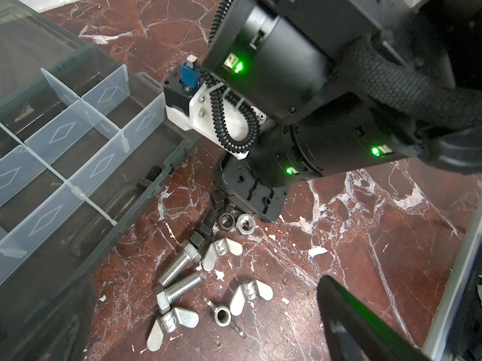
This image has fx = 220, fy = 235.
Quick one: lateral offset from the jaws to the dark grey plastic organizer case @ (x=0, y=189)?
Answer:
21.6 cm to the left
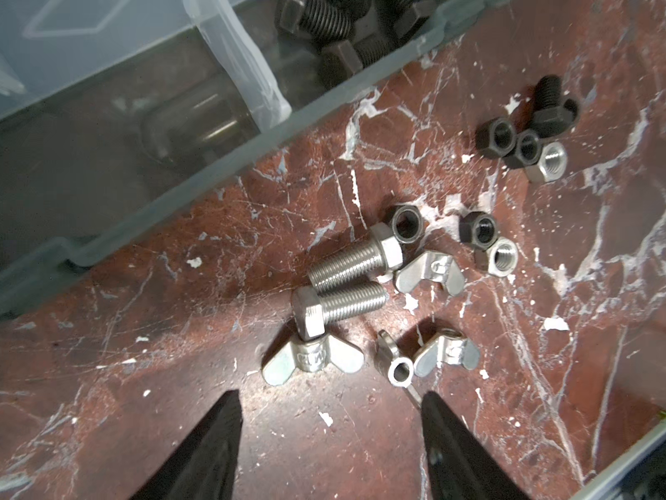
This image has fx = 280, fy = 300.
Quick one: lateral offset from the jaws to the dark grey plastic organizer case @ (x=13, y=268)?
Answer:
9.3 cm to the left
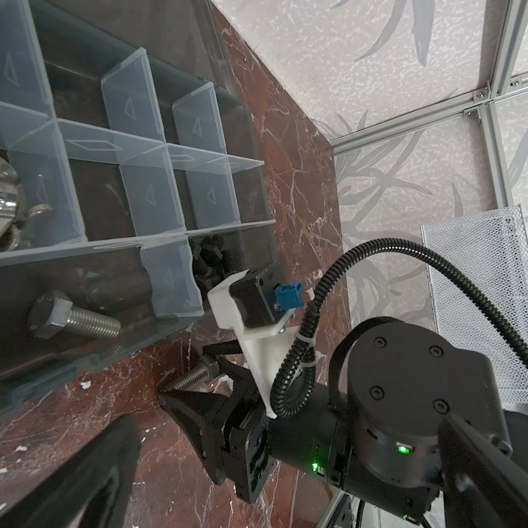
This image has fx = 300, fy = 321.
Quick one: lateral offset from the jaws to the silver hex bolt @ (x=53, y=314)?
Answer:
13.6 cm to the left
